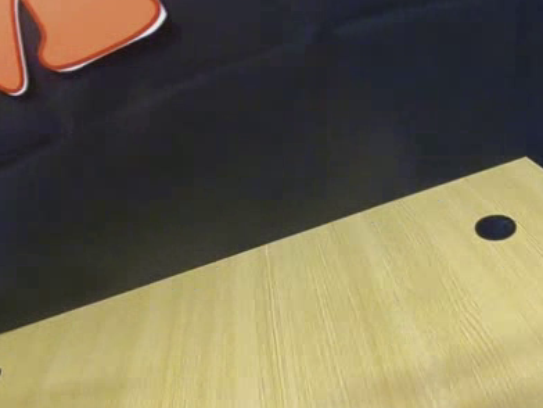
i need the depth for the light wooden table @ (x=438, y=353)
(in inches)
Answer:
14.3 inches
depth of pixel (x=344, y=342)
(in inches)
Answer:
16.4 inches
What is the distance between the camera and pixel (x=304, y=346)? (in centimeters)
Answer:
43.1 centimeters
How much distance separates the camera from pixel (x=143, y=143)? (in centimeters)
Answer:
49.6 centimeters
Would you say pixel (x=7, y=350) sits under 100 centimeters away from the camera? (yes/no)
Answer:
yes
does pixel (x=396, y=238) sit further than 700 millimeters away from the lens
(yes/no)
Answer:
no
